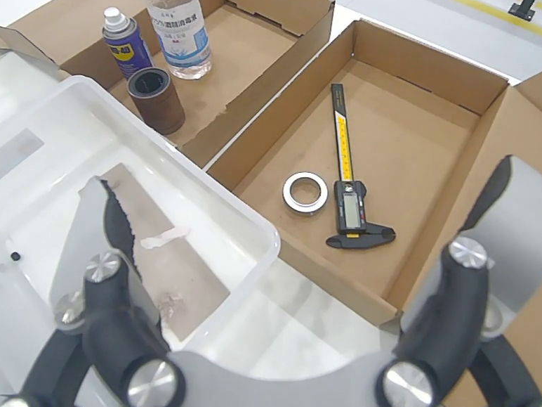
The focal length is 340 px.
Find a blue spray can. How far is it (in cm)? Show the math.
Pixel: (123, 40)
Endpoints: (109, 48), (140, 32)
Apparent size = √((140 - 109)² + (48 - 32)²) = 35 px
True size ≈ 4.3 cm
Depth = focal length × true size / apparent size = 340 × 4.3 / 35 = 41.8 cm
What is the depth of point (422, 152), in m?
0.420
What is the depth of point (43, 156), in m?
0.368
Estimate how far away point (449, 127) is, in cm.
44.2
